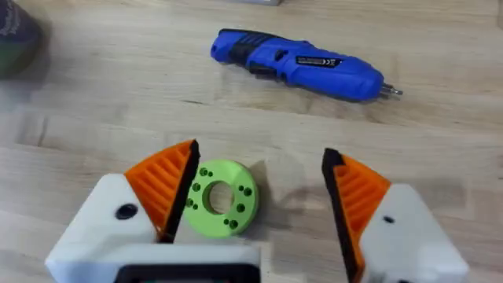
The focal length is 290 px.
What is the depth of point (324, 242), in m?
0.311
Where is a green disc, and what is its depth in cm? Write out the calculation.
Location: (217, 225)
Edge pixels: (212, 237), (234, 162)
Size in the image = √((234 − 212)² + (237 − 162)²) = 78 px
Physical size ≈ 8.5 cm
Depth = focal length × physical size / size in the image = 290 × 8.5 / 78 = 31.6 cm
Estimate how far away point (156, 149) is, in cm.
36.9
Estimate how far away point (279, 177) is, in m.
0.335
